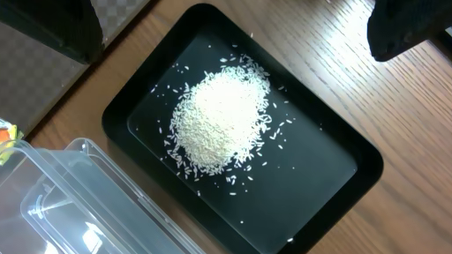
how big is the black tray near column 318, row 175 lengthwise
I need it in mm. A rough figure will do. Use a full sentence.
The longest measurement of the black tray near column 318, row 175 is around 295 millimetres.
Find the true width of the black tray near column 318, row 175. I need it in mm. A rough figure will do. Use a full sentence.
The black tray near column 318, row 175 is approximately 202 millimetres in width.
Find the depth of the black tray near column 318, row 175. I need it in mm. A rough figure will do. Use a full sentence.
The distance from the camera to the black tray near column 318, row 175 comes out to 340 millimetres.
